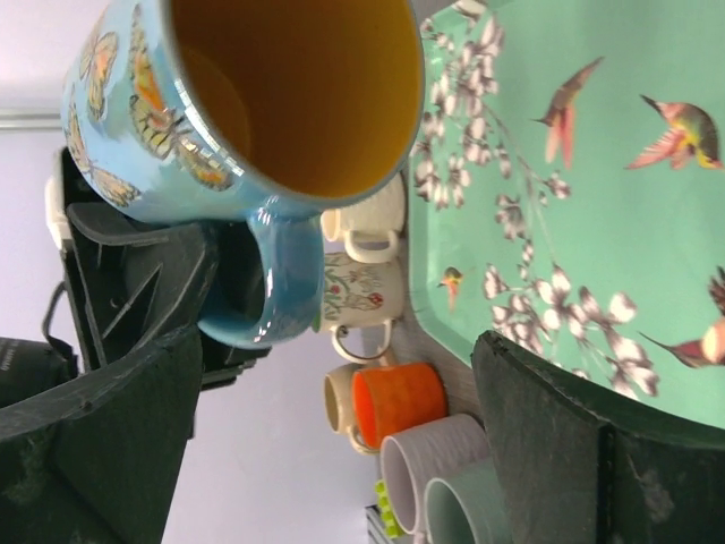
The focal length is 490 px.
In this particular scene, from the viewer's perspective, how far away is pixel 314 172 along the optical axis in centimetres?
17.2

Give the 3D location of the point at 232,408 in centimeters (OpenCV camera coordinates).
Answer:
(-22.3, 23.4, 83.1)

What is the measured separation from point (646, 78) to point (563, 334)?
0.550 feet

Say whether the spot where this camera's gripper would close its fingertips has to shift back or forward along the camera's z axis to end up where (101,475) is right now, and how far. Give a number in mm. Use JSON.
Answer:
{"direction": "back", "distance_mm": 65}

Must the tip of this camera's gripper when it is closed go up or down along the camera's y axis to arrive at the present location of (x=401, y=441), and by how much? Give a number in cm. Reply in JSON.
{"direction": "down", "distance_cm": 13.7}

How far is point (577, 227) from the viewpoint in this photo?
0.321 metres

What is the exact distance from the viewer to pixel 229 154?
0.119 meters

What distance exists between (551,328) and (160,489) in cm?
30.6

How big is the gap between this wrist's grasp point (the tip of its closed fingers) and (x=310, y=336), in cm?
73.9

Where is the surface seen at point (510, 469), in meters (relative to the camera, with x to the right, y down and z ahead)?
(0.034, 0.046, 0.114)

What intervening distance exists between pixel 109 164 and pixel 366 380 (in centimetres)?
41.3

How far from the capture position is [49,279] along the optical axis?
752 mm

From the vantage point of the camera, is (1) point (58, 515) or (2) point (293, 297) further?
(2) point (293, 297)

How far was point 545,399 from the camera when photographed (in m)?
0.094

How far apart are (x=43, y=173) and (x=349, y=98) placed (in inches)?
30.29

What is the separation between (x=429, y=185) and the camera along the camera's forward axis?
1.691 feet

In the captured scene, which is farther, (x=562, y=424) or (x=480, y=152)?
(x=480, y=152)

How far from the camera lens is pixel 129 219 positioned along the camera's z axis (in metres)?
0.221

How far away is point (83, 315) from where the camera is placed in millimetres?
216

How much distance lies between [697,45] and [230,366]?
0.264 m

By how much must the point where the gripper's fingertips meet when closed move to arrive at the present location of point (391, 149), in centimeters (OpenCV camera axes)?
(1.7, -5.8, 0.6)

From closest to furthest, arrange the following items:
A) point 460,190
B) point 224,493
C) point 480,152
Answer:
point 480,152
point 460,190
point 224,493

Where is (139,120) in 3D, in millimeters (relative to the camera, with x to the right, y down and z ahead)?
(-60, -41, 129)

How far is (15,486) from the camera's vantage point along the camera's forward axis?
61 mm

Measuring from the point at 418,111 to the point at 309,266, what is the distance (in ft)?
0.195

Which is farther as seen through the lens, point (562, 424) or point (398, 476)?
point (398, 476)

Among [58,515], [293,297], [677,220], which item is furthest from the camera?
[677,220]
